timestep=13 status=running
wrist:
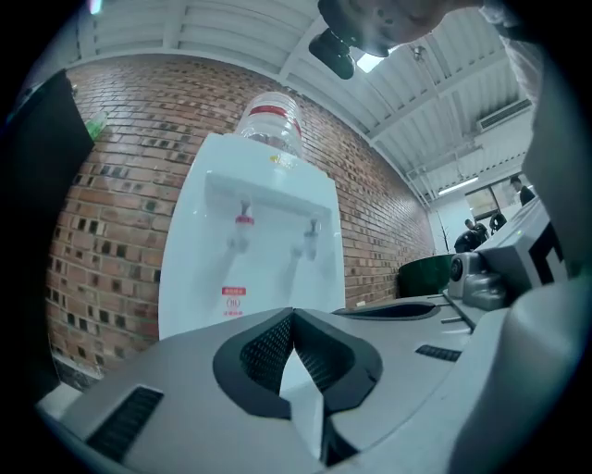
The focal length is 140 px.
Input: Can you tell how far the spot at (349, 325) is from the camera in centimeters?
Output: 7.6 cm
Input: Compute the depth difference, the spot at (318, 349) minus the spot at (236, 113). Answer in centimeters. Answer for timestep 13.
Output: -68.0 cm
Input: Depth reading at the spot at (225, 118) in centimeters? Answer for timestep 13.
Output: 68.7 cm
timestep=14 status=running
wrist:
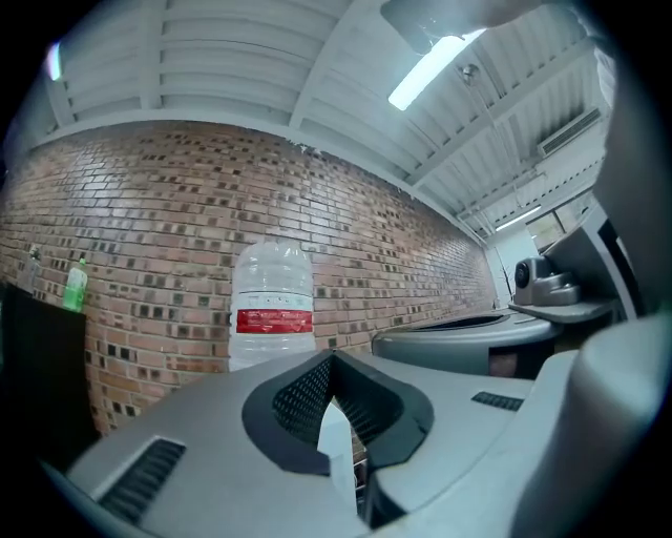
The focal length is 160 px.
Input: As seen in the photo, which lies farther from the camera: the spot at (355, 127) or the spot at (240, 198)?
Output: the spot at (355, 127)
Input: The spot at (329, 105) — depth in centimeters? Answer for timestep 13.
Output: 159.1 cm
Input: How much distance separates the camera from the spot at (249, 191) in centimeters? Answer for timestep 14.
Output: 82.4 cm
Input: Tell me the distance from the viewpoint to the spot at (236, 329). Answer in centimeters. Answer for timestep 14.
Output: 31.5 cm
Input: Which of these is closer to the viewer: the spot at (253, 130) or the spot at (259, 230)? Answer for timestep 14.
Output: the spot at (259, 230)
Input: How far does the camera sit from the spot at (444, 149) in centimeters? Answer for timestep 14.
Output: 148.3 cm
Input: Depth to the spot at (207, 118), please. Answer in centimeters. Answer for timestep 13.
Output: 61.8 cm
